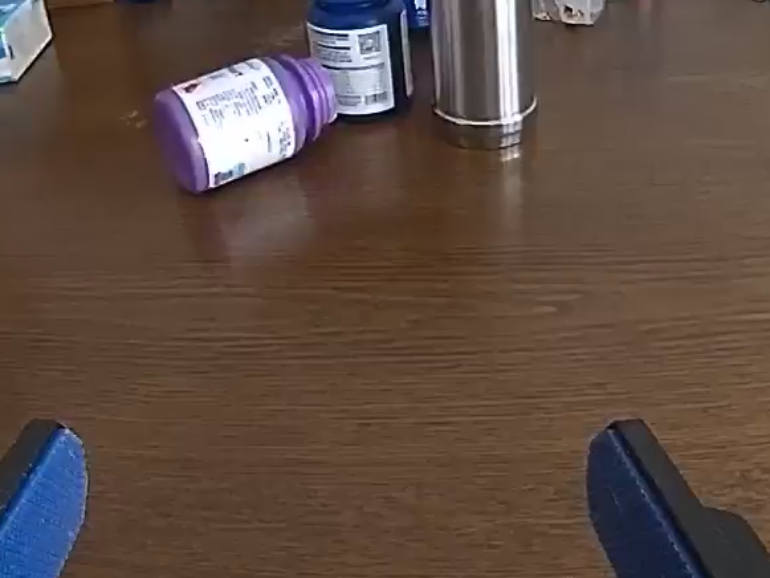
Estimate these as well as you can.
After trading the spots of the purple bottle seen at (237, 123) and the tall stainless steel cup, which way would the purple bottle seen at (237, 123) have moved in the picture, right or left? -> Right.
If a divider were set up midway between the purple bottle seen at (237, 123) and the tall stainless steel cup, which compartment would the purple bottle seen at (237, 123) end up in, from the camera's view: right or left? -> Left.
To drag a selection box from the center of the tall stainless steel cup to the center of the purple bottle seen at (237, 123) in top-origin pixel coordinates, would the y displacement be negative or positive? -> Positive.
